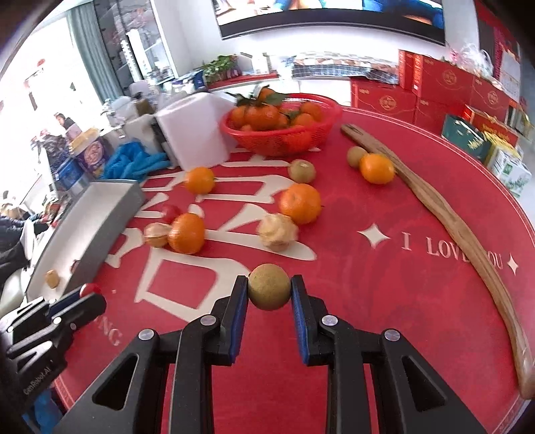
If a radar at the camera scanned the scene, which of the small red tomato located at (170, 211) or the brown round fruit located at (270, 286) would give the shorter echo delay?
the brown round fruit
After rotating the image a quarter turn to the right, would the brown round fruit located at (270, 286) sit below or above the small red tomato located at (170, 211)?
below
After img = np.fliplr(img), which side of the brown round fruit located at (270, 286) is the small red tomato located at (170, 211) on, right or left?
right
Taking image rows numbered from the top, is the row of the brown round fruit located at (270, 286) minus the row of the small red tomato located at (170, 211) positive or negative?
positive
